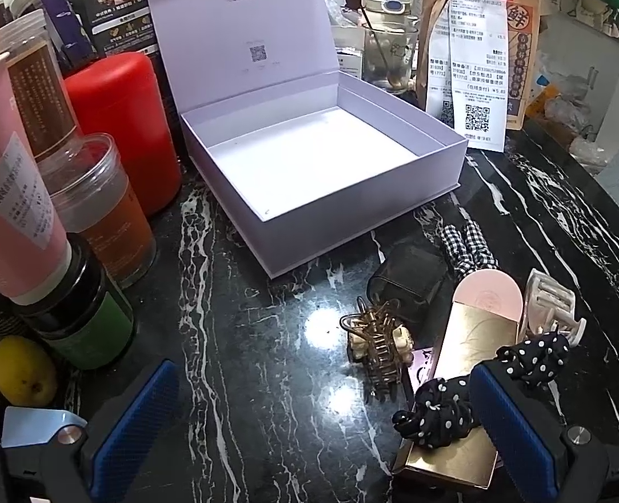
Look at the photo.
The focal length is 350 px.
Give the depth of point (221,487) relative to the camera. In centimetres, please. 17.1 centimetres
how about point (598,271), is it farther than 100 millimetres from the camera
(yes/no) yes
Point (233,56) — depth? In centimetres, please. 36.4 centimetres
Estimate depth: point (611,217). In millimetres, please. 319 millimetres
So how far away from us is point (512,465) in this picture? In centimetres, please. 6.7 centimetres
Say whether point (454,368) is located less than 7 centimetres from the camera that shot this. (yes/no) no
